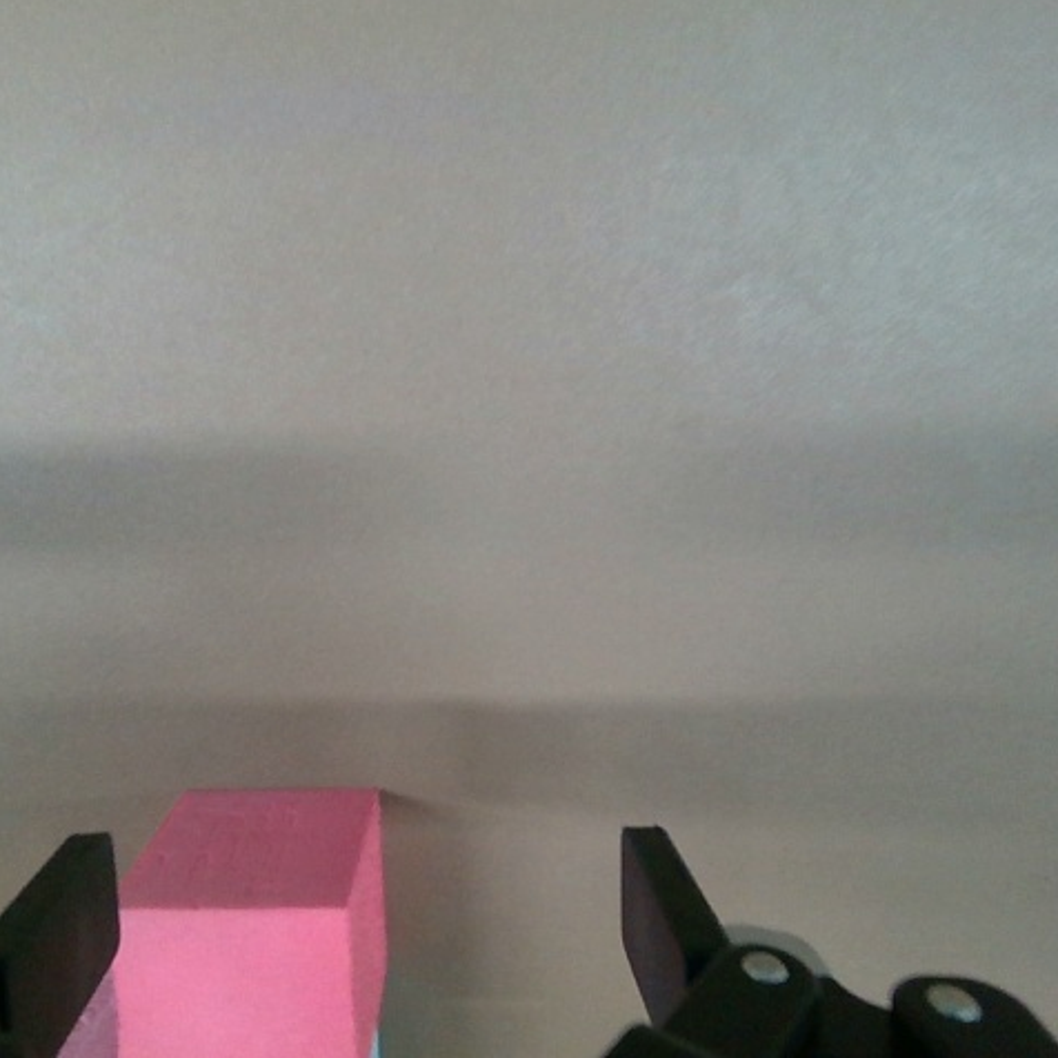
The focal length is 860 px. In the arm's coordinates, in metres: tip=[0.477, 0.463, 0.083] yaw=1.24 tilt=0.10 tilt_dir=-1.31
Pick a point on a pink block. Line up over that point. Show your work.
Pink block: at (256, 921)
Going straight down, the gripper lands at: (411, 684)
Gap right in the picture ≈ -0.028 m
Gap up in the picture ≈ -0.032 m
Picture right, in the arm's axes = (cos(yaw), sin(yaw)) = (cos(1.24), sin(1.24)) = (0.325, 0.946)
Picture up, in the arm's axes = (-sin(yaw), cos(yaw)) = (-0.946, 0.325)
Move = gap right × picture right + gap up × picture up = -0.028 × (0.325, 0.946) + (-0.032) × (-0.946, 0.325) = (0.021, -0.037) m
Target = tip + move = (0.477, 0.463) + (0.021, -0.037) = (0.498, 0.426) m
Length of the move = √(0.021² + (-0.037)²) = 0.043 m
Already lined up (within 0.02 m)? 0.043 ≥ 0.02, so no
